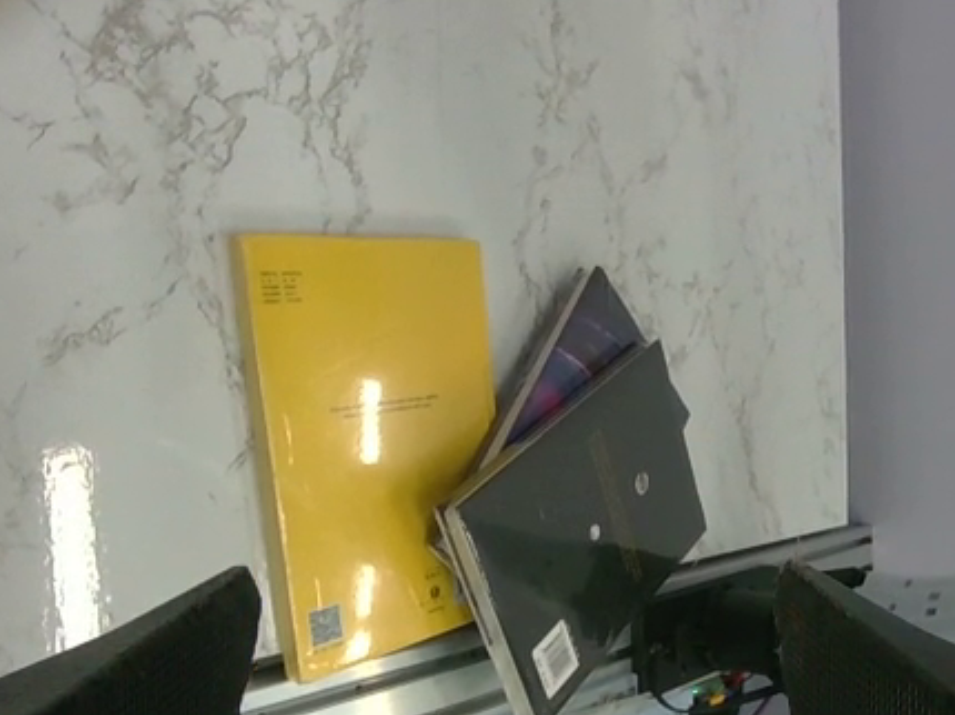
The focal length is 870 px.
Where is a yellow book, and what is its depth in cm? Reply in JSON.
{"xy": [365, 329], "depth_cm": 44.5}
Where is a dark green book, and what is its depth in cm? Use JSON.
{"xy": [567, 531], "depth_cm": 50.0}
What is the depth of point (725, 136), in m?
0.704
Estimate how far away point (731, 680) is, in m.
0.700
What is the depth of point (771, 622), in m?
0.628
